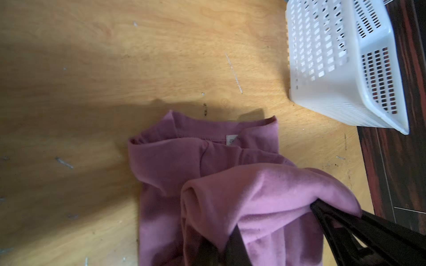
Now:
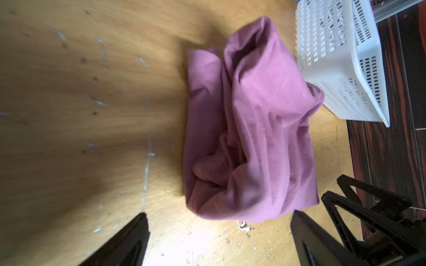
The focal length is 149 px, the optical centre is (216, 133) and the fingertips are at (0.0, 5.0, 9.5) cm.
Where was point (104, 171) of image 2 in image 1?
out of view
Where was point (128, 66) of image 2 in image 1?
[40, 179]
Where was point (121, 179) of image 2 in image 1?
out of view
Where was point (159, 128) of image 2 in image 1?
[101, 243]
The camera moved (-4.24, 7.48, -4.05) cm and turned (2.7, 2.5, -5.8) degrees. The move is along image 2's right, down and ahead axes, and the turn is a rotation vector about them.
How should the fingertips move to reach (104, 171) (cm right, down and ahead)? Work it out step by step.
Match in image 1: out of view, so can't triangulate
Estimated depth ≈ 11.3 cm
Right of the camera ≈ -8.5 cm
Down from the camera ≈ 2.7 cm
From the fingertips = (right, down, depth) - fingertips = (-8.5, 2.7, 11.3) - (0.0, 5.0, 9.5) = (-8.5, -2.3, 1.8) cm
Between the fingers? no
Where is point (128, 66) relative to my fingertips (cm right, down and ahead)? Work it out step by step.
Match in image 1: (40, 179)
Lens distortion: small
Corrected for the turn = (40, 179) rotated by (-2.7, -2.5, 5.8) degrees = (16, 170)
Parallax in x = 16 - 128 = -112 px
Pixels from centre = 16 - 216 = -200 px
Depth = (focal length · move right - pixels from centre · move ahead) / parallax = (149 · (-4.24) - (-200) · (-4.05)) / (-112) = (-631.76 - 810) / (-112) = -1441.76 / (-112) = 12.9 cm
Right of the camera ≈ -7.6 cm
Down from the camera ≈ -5.5 cm
From the fingertips = (right, down, depth) - fingertips = (-7.6, -5.5, 12.9) - (0.0, 5.0, 9.5) = (-7.6, -10.5, 3.4) cm
Between the fingers? no
